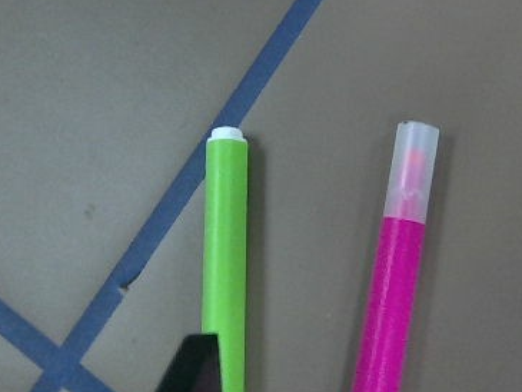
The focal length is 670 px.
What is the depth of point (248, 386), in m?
0.240
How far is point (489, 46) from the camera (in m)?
0.257
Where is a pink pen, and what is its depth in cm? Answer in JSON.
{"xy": [389, 309], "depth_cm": 22.8}
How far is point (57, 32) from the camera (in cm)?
29.1
